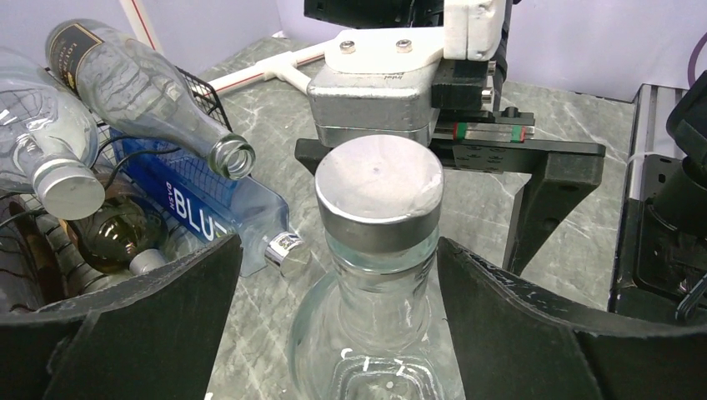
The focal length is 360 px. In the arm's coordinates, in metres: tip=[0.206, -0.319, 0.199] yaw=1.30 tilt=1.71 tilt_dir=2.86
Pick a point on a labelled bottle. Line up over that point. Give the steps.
Labelled bottle: pixel (47, 124)
Spot straight below the gripper: (362, 399)
Gap right in the image ~ -0.228 m
Gap up in the image ~ 0.139 m
Image right, in the arm's axes = (cos(yaw), sin(yaw)) = (cos(1.30), sin(1.30)) = (0.267, 0.964)
Image up, in the arm's axes = (-sin(yaw), cos(yaw)) = (-0.964, 0.267)
Move = gap right * image right + gap up * image up = -0.228 * (0.267, 0.964) + 0.139 * (-0.964, 0.267) = (-0.195, -0.183) m
New position = tip + move = (0.206, -0.319) + (-0.195, -0.183) = (0.011, -0.502) m
Length of the move = sqrt((-0.195)**2 + (-0.183)**2) = 0.267 m
Already lined up (within 0.02 m)? 0.267 >= 0.02, so no
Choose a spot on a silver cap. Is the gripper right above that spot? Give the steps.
Silver cap: pixel (378, 178)
Spot straight below the gripper: (362, 399)
Gap right in the image ~ 0.017 m
Gap up in the image ~ -0.028 m, ignoring height (the point only appears above the landing spot because of the viewpoint)
Image right, in the arm's axes = (cos(yaw), sin(yaw)) = (cos(1.30), sin(1.30)) = (0.267, 0.964)
Image up, in the arm's axes = (-sin(yaw), cos(yaw)) = (-0.964, 0.267)
Move = gap right * image right + gap up * image up = 0.017 * (0.267, 0.964) + (-0.028) * (-0.964, 0.267) = (0.032, 0.009) m
New position = tip + move = (0.206, -0.319) + (0.032, 0.009) = (0.238, -0.310) m
Length of the move = sqrt(0.032**2 + 0.009**2) = 0.033 m
Lined up (within 0.02 m)? 0.033 >= 0.02, so no
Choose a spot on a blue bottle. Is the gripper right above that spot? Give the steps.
Blue bottle: pixel (219, 206)
Spot straight below the gripper: (362, 399)
Gap right in the image ~ -0.118 m
Gap up in the image ~ 0.129 m
Image right, in the arm's axes = (cos(yaw), sin(yaw)) = (cos(1.30), sin(1.30)) = (0.267, 0.964)
Image up, in the arm's axes = (-sin(yaw), cos(yaw)) = (-0.964, 0.267)
Move = gap right * image right + gap up * image up = -0.118 * (0.267, 0.964) + 0.129 * (-0.964, 0.267) = (-0.156, -0.079) m
New position = tip + move = (0.206, -0.319) + (-0.156, -0.079) = (0.050, -0.398) m
Length of the move = sqrt((-0.156)**2 + (-0.079)**2) = 0.175 m
Lined up (within 0.02 m)? 0.175 >= 0.02, so no
